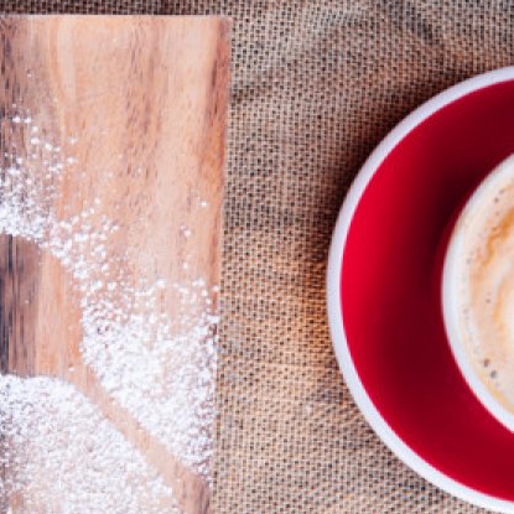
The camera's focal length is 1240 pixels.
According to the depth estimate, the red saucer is 0.405 m from the camera.
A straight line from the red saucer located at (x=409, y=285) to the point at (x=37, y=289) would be 0.124 m long.
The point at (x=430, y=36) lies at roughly 0.445 m from the camera.
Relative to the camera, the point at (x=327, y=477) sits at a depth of 0.447 m.
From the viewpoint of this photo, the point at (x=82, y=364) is 0.425 m away.
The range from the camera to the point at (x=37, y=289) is 0.423 m.
